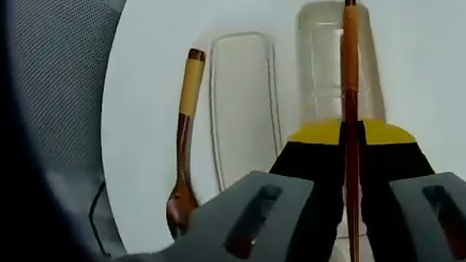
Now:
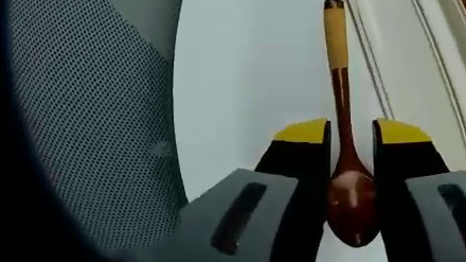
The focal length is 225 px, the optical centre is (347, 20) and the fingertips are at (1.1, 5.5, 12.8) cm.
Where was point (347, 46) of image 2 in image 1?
[198, 96]
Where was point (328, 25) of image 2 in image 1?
[186, 75]
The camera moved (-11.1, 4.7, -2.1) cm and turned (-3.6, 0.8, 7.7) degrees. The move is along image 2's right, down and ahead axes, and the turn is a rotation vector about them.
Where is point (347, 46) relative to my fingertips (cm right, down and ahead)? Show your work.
Match in image 1: (198, 96)
Lens distortion: too large to triangulate
Estimated depth ≈ 16.3 cm
Right of the camera = (x - centre x) * depth / focal length = (347 - 347) * 16.3 / 225 = 0.0 cm
Down from the camera = (y - centre y) * depth / focal length = (46 - 20) * 16.3 / 225 = 1.9 cm
Offset = (right, down, depth) - fingertips = (0.0, 1.9, 16.3) - (1.1, 5.5, 12.8) = (-1.1, -3.6, 3.5) cm
Is that point where the fingertips would close? no
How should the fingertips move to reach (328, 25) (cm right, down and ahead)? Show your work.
Match in image 1: (186, 75)
Lens distortion: too large to triangulate
Estimated depth ≈ 16.5 cm
Right of the camera = (x - centre x) * depth / focal length = (328 - 347) * 16.5 / 225 = -1.4 cm
Down from the camera = (y - centre y) * depth / focal length = (25 - 20) * 16.5 / 225 = 0.4 cm
Offset = (right, down, depth) - fingertips = (-1.4, 0.4, 16.5) - (1.1, 5.5, 12.8) = (-2.5, -5.1, 3.7) cm
Is that point where the fingertips would close? no
